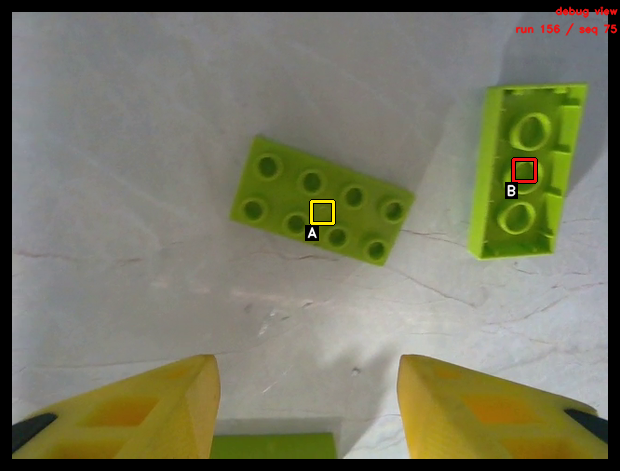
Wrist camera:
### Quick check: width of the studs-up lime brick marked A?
31 mm

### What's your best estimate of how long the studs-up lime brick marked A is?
62 mm

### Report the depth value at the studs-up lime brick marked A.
134 mm

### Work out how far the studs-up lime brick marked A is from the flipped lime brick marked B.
78 mm

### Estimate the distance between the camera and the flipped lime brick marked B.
137 mm

